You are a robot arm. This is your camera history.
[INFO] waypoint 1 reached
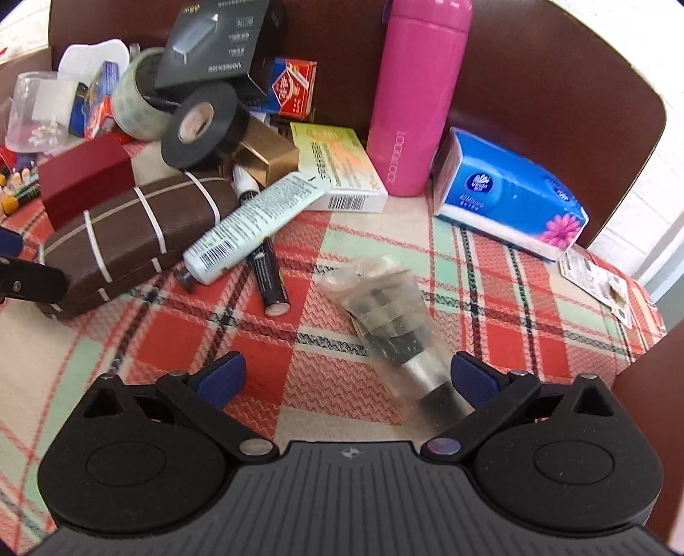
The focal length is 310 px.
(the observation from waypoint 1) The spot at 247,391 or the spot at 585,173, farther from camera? spot at 585,173
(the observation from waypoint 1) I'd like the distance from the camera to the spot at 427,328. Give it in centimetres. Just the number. 17.1
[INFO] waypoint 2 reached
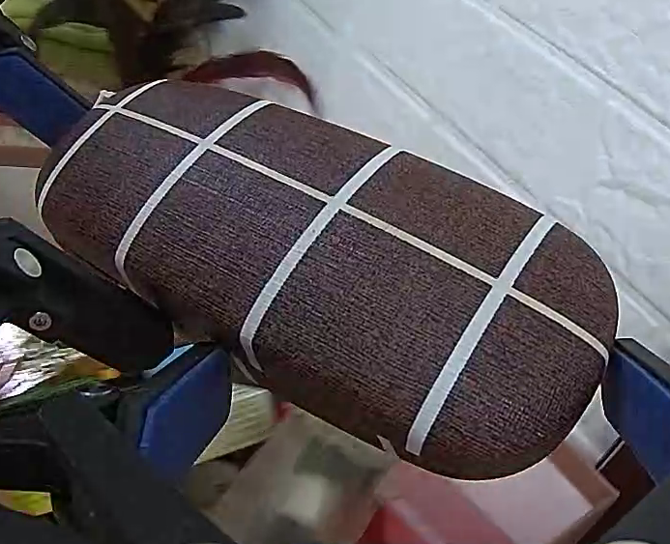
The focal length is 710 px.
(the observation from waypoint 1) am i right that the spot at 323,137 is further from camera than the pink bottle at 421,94 yes
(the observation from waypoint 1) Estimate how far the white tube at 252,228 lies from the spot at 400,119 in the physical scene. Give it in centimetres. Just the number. 14.7
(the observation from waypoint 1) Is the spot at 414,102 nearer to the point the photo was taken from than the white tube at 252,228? no
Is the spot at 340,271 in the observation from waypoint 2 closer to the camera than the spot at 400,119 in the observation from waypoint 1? yes
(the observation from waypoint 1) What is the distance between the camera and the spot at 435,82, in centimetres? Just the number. 20.4
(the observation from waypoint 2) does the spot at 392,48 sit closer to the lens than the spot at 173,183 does no
